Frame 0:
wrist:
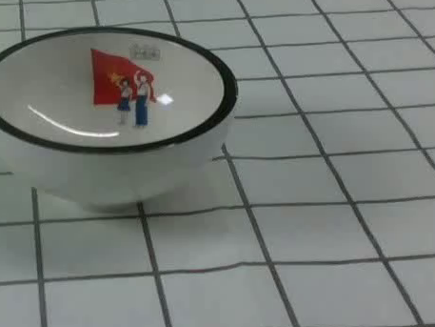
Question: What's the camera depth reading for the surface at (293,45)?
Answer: About 54.1 cm from the camera.

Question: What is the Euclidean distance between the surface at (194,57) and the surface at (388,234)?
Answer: Looks like 11.9 cm.

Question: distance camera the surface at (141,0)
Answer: The camera is 58.6 cm from the surface at (141,0).

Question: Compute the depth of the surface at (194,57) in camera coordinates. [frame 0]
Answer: About 41.0 cm.

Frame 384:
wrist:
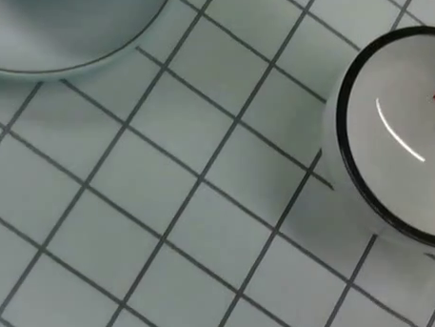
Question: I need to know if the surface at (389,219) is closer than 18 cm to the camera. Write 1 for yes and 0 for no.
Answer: 0

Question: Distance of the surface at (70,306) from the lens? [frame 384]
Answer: Looks like 40.6 cm.

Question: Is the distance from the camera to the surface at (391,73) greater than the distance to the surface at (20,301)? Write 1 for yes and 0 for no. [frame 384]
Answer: 1

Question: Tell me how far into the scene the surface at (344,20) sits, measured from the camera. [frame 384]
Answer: That's 51.6 cm.

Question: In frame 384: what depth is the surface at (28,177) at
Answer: Looks like 41.9 cm.

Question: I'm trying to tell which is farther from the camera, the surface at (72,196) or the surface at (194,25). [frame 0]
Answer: That's the surface at (194,25).

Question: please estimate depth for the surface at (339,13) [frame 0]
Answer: Depth: 58.4 cm.

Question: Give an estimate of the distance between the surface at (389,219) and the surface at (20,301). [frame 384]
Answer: 17.9 cm or so.

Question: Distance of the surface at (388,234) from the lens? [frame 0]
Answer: About 38.9 cm from the camera.

